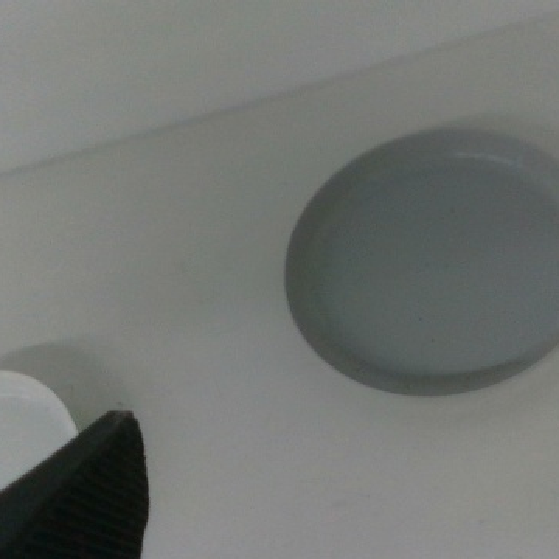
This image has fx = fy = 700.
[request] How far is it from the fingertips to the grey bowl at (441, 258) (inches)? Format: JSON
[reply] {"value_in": 12.7}
